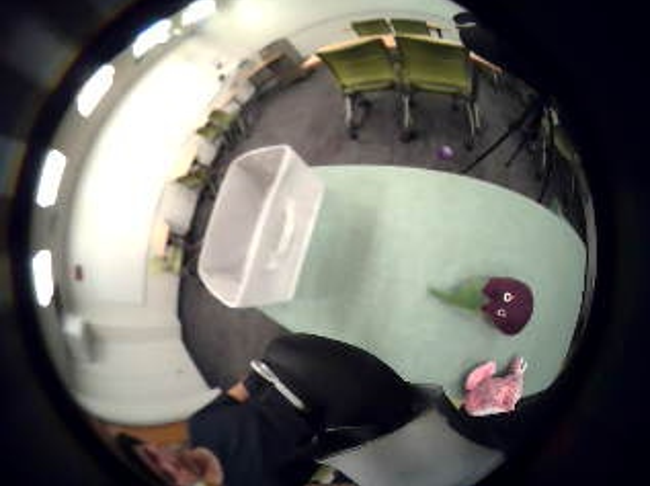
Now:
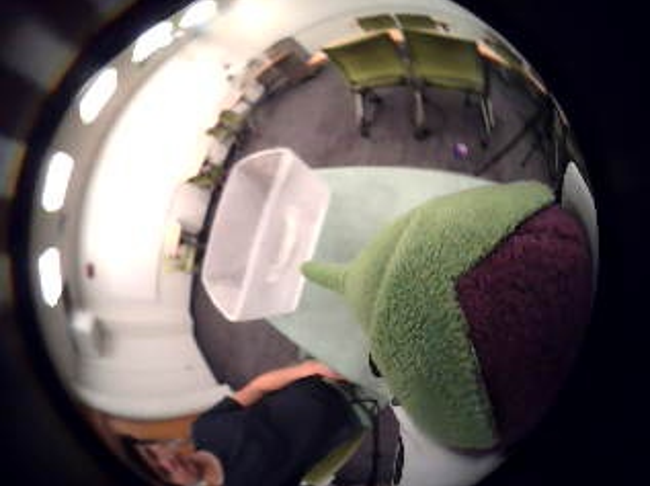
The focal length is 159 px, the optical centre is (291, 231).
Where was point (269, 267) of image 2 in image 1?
[269, 254]
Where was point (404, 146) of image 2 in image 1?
[391, 148]
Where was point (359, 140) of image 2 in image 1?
[348, 142]
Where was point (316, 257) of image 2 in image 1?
[311, 247]
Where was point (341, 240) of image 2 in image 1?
[335, 231]
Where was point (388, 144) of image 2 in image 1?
[375, 147]
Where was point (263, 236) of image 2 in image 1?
[265, 225]
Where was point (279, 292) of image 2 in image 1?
[279, 278]
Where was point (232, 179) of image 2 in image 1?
[231, 175]
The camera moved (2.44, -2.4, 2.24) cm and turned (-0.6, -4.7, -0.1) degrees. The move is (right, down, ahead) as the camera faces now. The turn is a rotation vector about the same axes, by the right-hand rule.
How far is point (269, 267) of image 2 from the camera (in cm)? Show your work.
Match in image 1: (269, 254)
Lens distortion: small
Without the rotation = (269, 254) rotated by (0.6, 4.7, 0.1) degrees = (282, 252)
Disparity in y = 252 - 267 = -15 px
Pixels from centre = 252 - 231 = 21 px
Depth = (focal length * move down - pixels from centre * move ahead) / disparity = (159 * (-2.4) - 21 * 2.24) / (-15) = (-381.6 - 47.04) / (-15) = -428.64 / (-15) = 28.6 cm
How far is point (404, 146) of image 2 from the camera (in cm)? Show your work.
Match in image 1: (391, 148)
Lens distortion: too large to triangulate
Depth by eye ~ 90.7 cm
